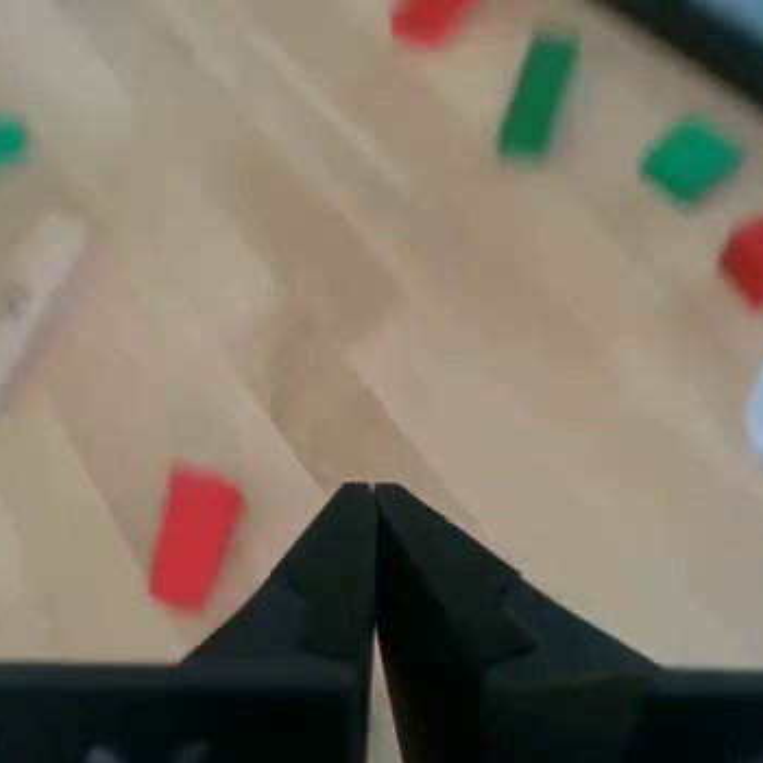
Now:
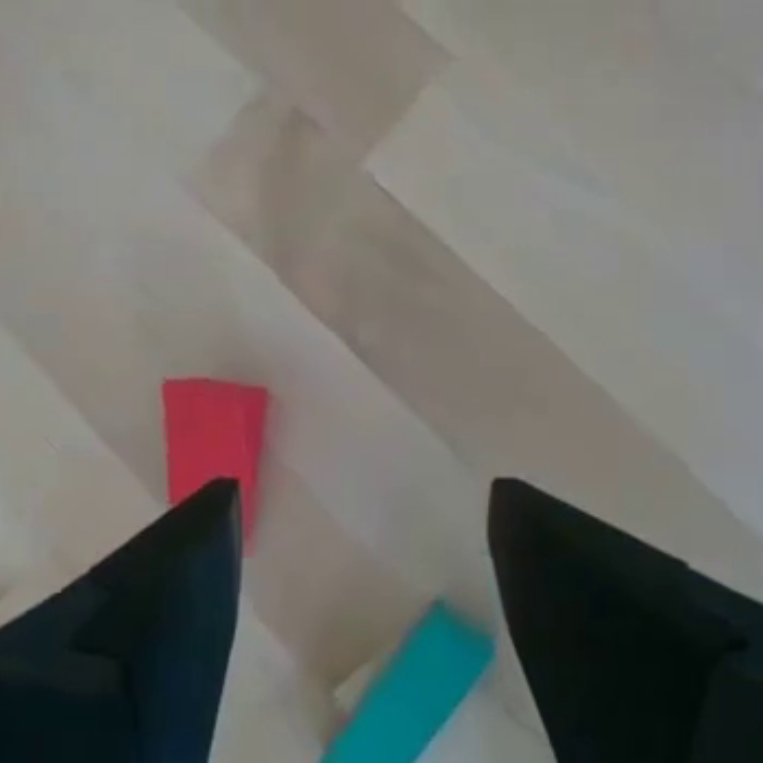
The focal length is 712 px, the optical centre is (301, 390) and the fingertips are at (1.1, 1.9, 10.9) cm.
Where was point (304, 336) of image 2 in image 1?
[279, 462]
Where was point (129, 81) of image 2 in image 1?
[198, 278]
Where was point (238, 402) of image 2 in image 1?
[224, 499]
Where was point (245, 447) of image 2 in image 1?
[220, 533]
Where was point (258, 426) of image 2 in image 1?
[232, 520]
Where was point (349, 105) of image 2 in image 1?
[340, 314]
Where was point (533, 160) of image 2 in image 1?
[455, 370]
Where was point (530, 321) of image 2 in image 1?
[440, 473]
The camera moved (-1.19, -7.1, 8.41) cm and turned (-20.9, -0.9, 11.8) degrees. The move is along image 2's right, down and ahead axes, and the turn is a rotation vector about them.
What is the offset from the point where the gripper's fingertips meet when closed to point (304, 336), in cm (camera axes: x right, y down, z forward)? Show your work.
In image 1: (279, 462)
Lens distortion: small
Corrected for the turn = (279, 462) rotated by (20.9, 0.9, -11.8) degrees = (278, 201)
Disparity in y = 201 − 336 = -135 px
Pixels from centre = 201 − 390 = -189 px
Depth = (focal length × move down − pixels from centre × move ahead) / disparity = (712 × (-7.1) − (-189) × 8.41) / (-135) = (-5055.2 − (-1589.49)) / (-135) = -3465.71 / (-135) = 25.7 cm
Right of the camera = (x − centre x) × depth / focal length = (304 − 301) × 25.7 / 712 = 0.1 cm
Down from the camera = (y − centre y) × depth / focal length = (336 − 390) × 25.7 / 712 = -1.9 cm
Offset = (right, down, depth) − fingertips = (0.1, -1.9, 25.7) − (1.1, 1.9, 10.9) = (-1.0, -3.8, 14.8) cm
Would the fingertips close on that exact spot? no
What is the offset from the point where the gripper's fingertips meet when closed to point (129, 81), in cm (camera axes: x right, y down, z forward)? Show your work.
In image 1: (198, 278)
Lens distortion: small
Corrected for the turn = (198, 278) rotated by (20.9, 0.9, -11.8) degrees = (144, 12)
Disparity in y = 12 − 81 = -69 px
Pixels from centre = 12 − 390 = -378 px
Depth = (focal length × move down − pixels from centre × move ahead) / disparity = (712 × (-7.1) − (-378) × 8.41) / (-69) = (-5055.2 − (-3178.98)) / (-69) = -1876.22 / (-69) = 27.2 cm
Right of the camera = (x − centre x) × depth / focal length = (129 − 301) × 27.2 / 712 = -6.6 cm
Down from the camera = (y − centre y) × depth / focal length = (81 − 390) × 27.2 / 712 = -11.8 cm
Offset = (right, down, depth) − fingertips = (-6.6, -11.8, 27.2) − (1.1, 1.9, 10.9) = (-7.7, -13.7, 16.3) cm
Would the fingertips close on that exact spot? no
